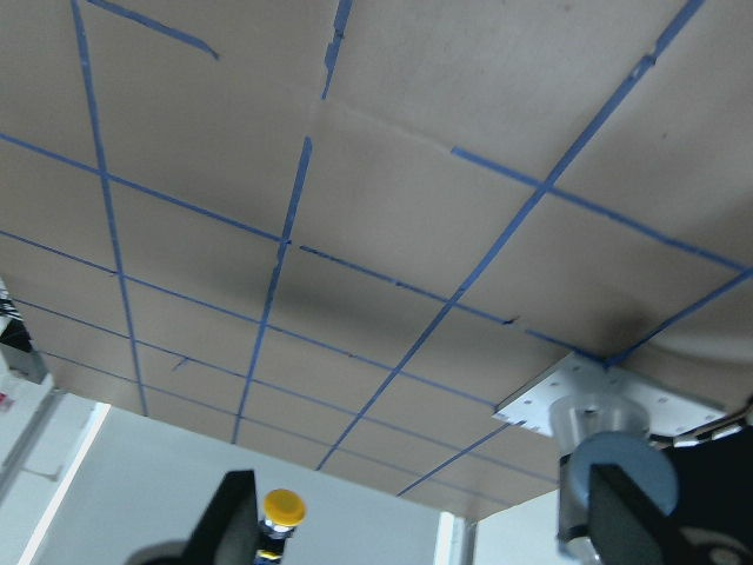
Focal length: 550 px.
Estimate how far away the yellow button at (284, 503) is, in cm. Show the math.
Real span ≈ 3.5 cm
Edges: (284, 490), (284, 526)
Span in the image = 526 - 490 = 36 px
Distance = focal length × real span / span in the image = 550 × 3.5 / 36 = 53.5 cm
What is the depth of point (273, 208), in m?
0.674
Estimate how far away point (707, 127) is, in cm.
46.9
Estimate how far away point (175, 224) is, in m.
0.743
